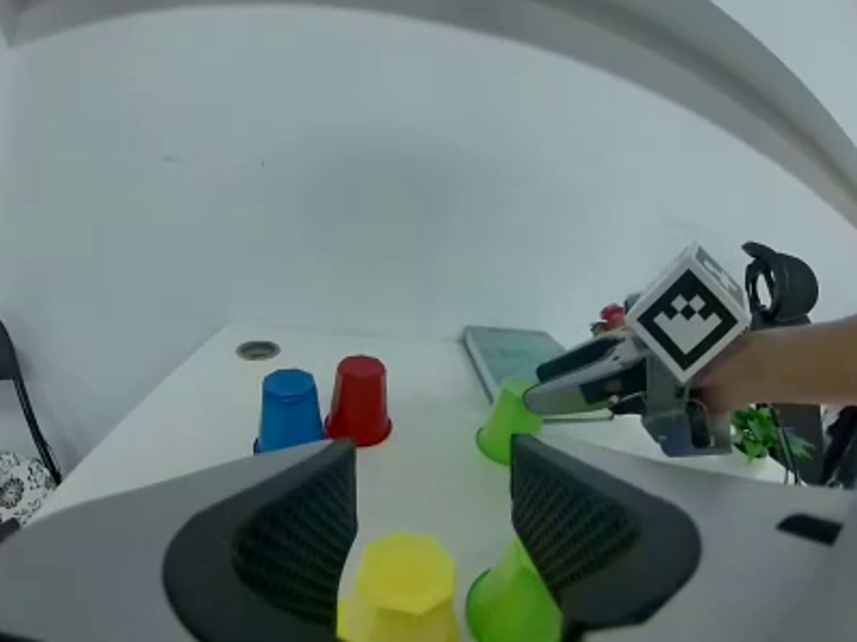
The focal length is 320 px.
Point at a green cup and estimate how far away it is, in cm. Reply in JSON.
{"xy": [510, 417], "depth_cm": 30.6}
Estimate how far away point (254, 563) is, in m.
0.05
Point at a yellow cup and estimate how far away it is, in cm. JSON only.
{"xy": [404, 563], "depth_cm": 12.8}
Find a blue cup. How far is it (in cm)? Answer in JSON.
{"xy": [291, 413], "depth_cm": 25.5}
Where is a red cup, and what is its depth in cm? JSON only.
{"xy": [357, 417], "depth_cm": 30.5}
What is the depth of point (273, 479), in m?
0.07
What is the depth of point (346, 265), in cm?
54.8
